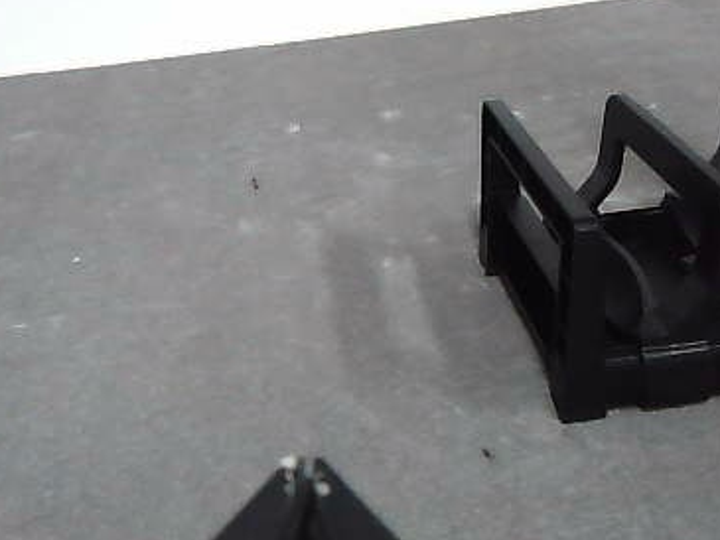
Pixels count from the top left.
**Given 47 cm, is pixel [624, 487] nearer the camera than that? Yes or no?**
Yes.

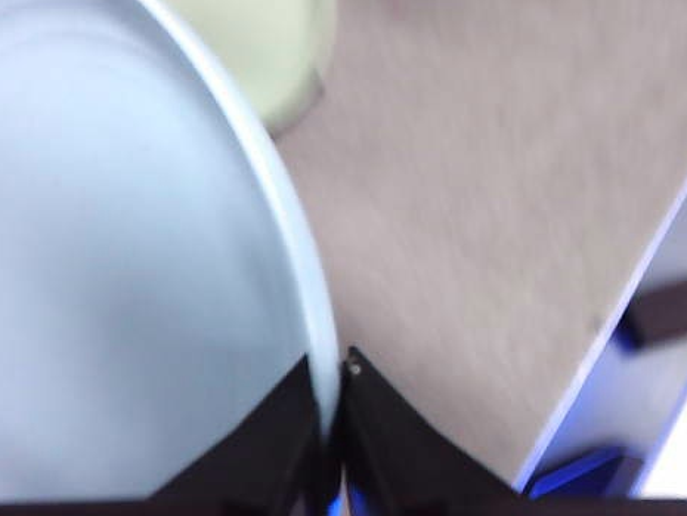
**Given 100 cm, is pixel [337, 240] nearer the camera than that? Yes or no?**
Yes.

